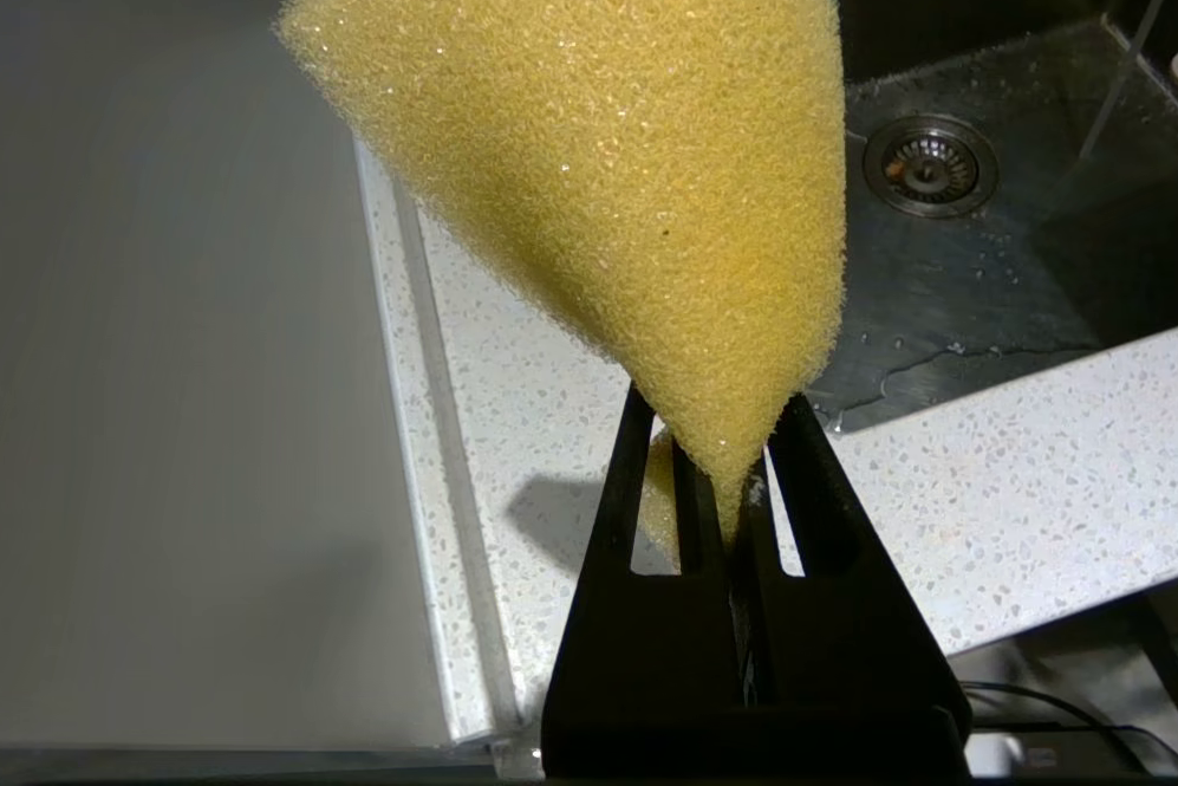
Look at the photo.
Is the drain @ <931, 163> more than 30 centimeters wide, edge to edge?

No.

